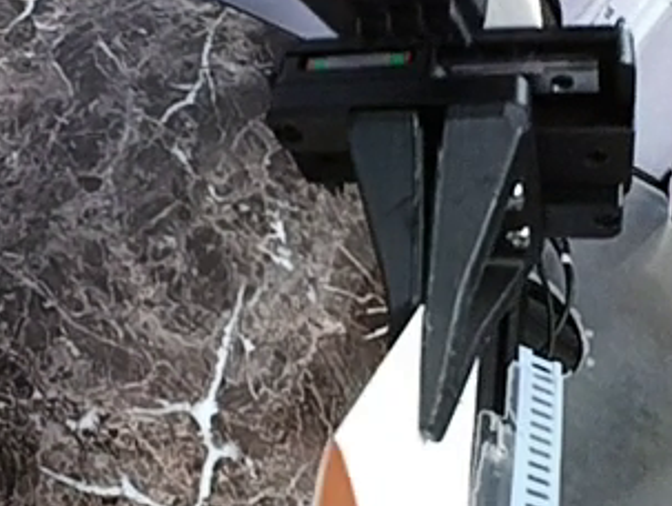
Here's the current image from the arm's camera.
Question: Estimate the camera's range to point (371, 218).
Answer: 0.186 meters

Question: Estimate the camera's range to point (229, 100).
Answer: 0.607 meters

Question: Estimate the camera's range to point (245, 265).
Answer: 0.503 meters

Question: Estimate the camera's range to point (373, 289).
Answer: 0.537 meters

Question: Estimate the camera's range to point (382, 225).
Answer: 0.184 meters

